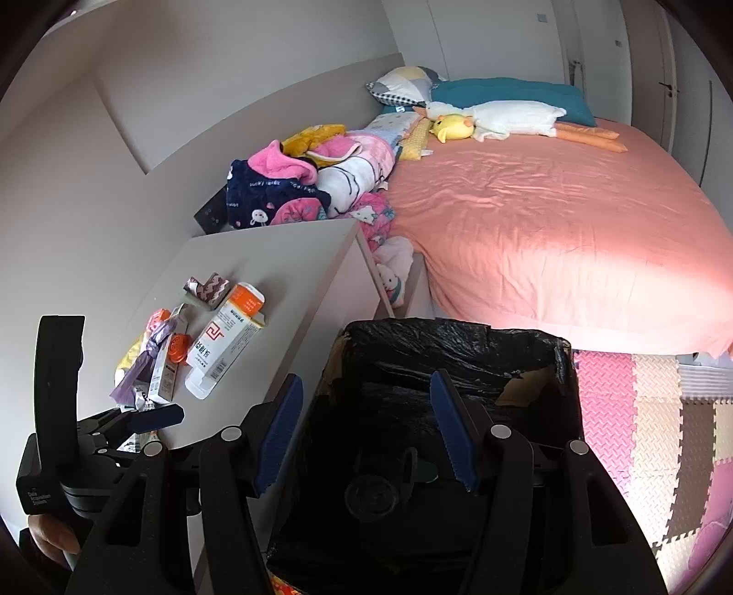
**If I'm looking through this camera, how far away is the black bag located at (397, 418)? Give it in millimeters.**
Approximately 459 mm

**Nearer to camera: the slim white box located at (166, 375), or the zigzag-patterned wrapper located at (206, 289)?**
The slim white box

**distance camera the orange cap located at (178, 346)
Give it in millimeters.**
Approximately 310 mm

**Which one's further back, the pink sheet located at (549, 220) or point (558, 341)?**
The pink sheet located at (549, 220)

**How much more remote from the camera is point (590, 320) than the purple bag located at (137, 370)? Give it in millimeters.**
Approximately 395 mm

**Let me know the depth of the grey table located at (284, 255). Give it in millimeters.**
Approximately 406 mm

